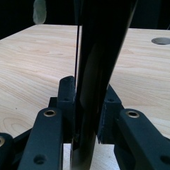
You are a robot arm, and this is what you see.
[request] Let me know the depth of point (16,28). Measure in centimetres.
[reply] 117.7 centimeters.
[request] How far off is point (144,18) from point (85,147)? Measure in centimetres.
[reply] 164.1 centimeters.
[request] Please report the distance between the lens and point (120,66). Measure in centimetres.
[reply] 32.6 centimeters.
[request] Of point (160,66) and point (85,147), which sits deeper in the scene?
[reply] Point (160,66).
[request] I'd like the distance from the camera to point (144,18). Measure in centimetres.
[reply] 149.1 centimeters.
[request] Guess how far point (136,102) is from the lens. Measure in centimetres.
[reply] 23.9 centimeters.
